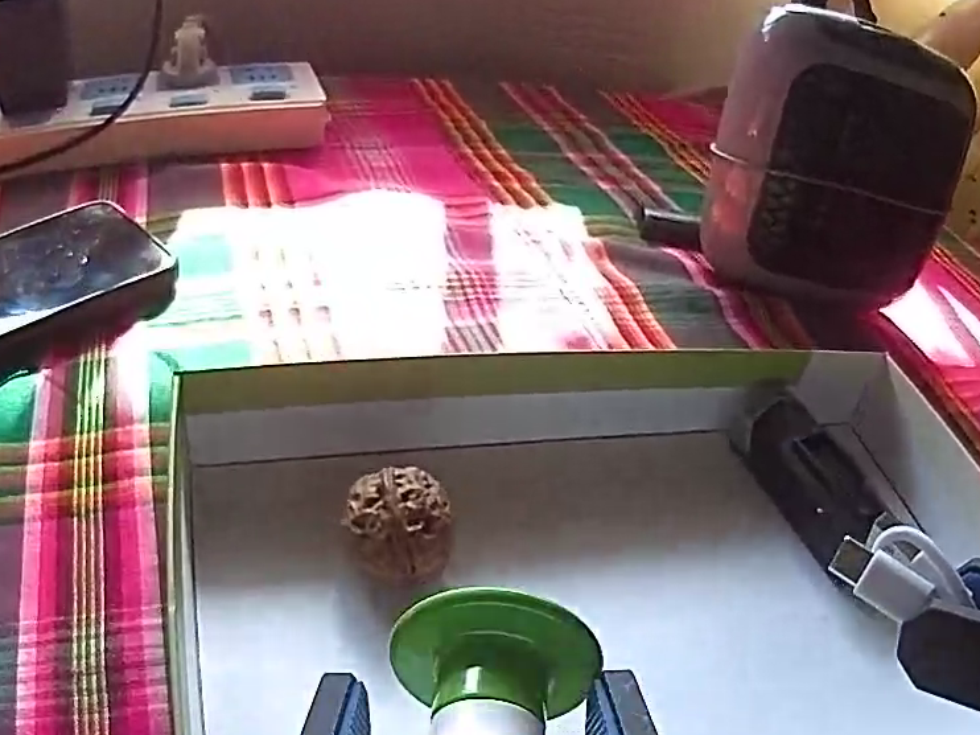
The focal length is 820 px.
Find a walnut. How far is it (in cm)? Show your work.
Pixel: (399, 518)
Edge pixels: (397, 465), (397, 588)
Apparent span = 588 - 465 = 123 px
True span ~ 3.0 cm
Distance = focal length * true span / apparent span = 820 * 3.0 / 123 = 20.0 cm
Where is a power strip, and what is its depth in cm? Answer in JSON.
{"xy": [91, 118], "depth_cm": 33.7}
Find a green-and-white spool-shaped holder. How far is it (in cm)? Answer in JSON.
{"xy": [491, 715], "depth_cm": 10.7}
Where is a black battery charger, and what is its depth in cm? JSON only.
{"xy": [816, 476], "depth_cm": 23.7}
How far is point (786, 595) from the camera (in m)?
0.227
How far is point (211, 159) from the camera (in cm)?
36.3
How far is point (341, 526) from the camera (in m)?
0.203
